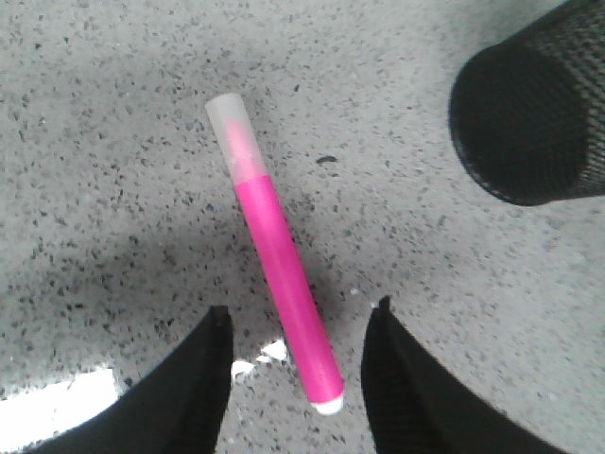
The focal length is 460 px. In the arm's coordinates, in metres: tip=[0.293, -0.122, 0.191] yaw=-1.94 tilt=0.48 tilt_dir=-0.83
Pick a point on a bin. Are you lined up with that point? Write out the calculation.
Bin: pixel (534, 113)
Where the gripper would land: (253, 298)
Error right in the image ≈ 0.100 m
Error up in the image ≈ 0.076 m
Image right, in the arm's axes = (cos(yaw), sin(yaw)) = (cos(-1.94), sin(-1.94)) = (-0.361, -0.933)
Image up, in the arm's axes = (-sin(yaw), cos(yaw)) = (0.933, -0.361)
Move = error right × image right + error up × image up = 0.100 × (-0.361, -0.933) + 0.076 × (0.933, -0.361) = (0.035, -0.121) m
Goal = tip + move = (0.293, -0.122) + (0.035, -0.121) = (0.328, -0.243) m
Distance to move = √(0.035² + (-0.121)²) = 0.126 m
Lined up (within 0.02 m)? 0.126 ≥ 0.02, so no
